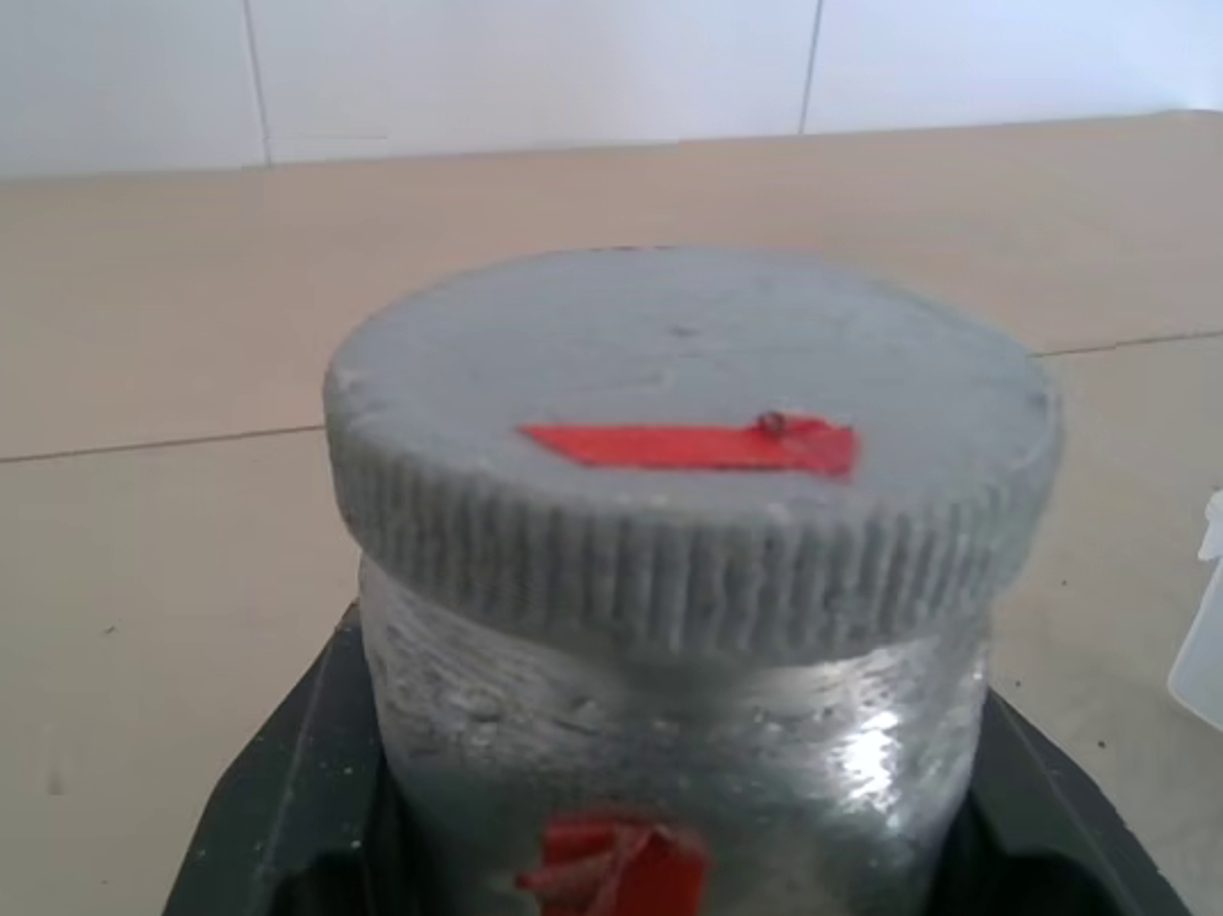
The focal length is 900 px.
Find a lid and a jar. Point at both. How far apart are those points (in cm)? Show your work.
Lid: at (666, 358), depth ≈ 6.2 cm
Jar: at (727, 655), depth ≈ 5.1 cm
Offset across the image ≈ 1.9 cm
Depth offset = 6.2 - 5.1 = 1.1 cm
Straight-line distance = sqrt(offset across the image^2 + depth offset^2) = sqrt(1.9^2 + 1.1^2) = 2.2 cm
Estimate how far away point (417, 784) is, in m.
0.063
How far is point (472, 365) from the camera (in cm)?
6.1
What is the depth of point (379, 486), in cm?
5.5
